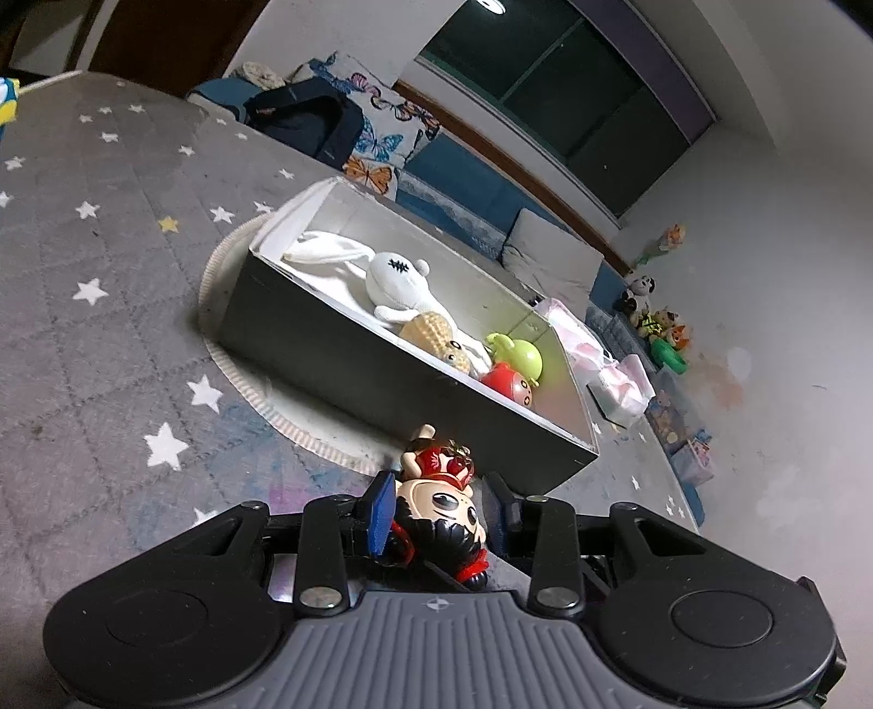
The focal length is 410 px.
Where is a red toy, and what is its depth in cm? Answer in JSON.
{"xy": [504, 380], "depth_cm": 31.9}
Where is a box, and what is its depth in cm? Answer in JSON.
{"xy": [307, 323], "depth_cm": 21.3}
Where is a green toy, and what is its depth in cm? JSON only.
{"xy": [516, 353], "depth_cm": 38.5}
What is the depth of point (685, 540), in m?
0.072
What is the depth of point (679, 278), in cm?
229.4
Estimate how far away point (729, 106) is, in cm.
191.1
